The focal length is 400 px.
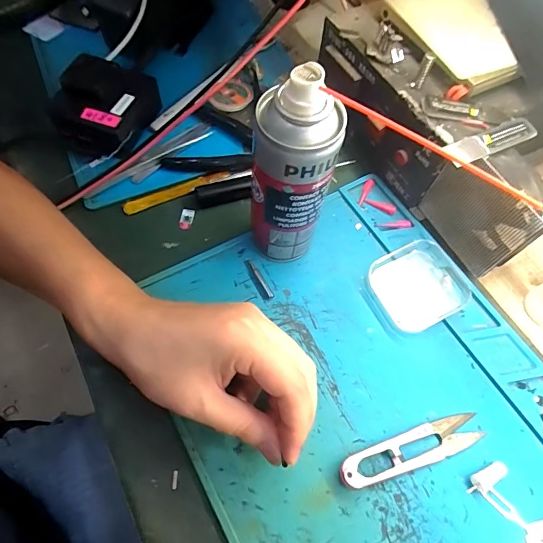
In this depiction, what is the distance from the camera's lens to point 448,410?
27.7 cm

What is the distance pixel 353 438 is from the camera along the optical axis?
0.877ft

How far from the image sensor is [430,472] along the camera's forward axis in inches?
10.21

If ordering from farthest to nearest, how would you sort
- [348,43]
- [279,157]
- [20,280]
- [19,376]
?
[19,376] → [348,43] → [20,280] → [279,157]

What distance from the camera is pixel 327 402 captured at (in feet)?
0.912

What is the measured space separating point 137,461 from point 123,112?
11.04 inches

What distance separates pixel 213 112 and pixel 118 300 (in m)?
0.213

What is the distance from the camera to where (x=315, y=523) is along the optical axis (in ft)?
0.801

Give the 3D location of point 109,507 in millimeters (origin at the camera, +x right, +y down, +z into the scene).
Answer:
(-167, 244, 414)

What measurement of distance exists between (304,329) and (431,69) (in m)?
0.211

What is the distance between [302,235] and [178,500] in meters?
0.192

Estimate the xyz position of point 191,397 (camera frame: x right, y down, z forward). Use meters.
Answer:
(-0.044, 0.069, 0.220)

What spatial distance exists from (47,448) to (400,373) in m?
0.385

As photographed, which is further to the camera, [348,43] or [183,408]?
[348,43]

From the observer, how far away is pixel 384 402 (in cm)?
27.9

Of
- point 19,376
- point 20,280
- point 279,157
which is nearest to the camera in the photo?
point 279,157

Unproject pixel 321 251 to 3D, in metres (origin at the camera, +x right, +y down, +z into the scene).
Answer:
(0.041, -0.016, 0.332)

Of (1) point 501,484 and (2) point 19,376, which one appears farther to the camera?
(2) point 19,376

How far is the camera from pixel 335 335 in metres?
0.299

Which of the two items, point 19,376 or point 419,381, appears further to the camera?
point 19,376

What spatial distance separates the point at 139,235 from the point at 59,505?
0.962 ft

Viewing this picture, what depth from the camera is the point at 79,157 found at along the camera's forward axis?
35.5 centimetres

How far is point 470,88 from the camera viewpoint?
0.938ft
